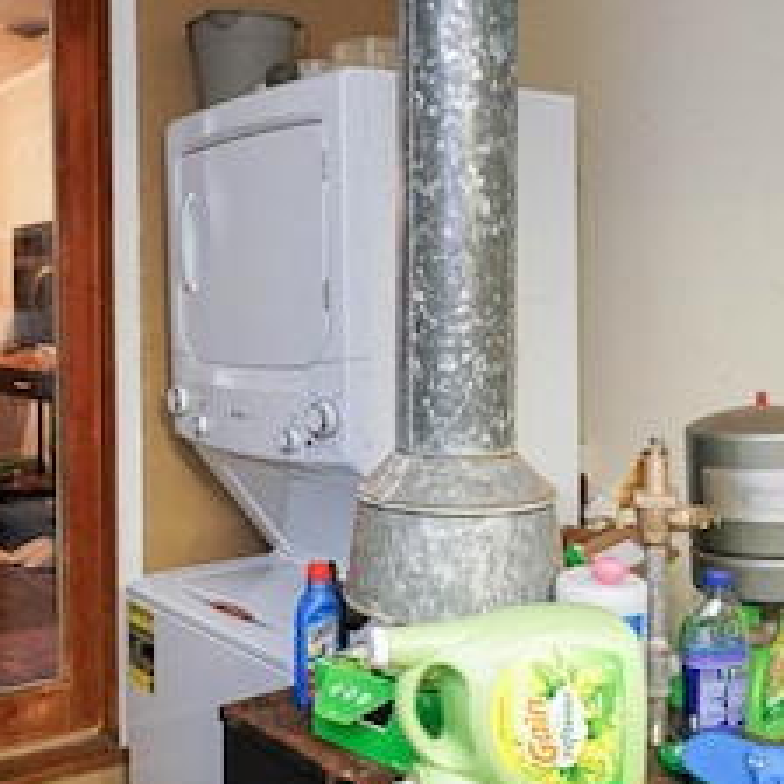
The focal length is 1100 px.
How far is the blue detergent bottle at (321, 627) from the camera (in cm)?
158.5
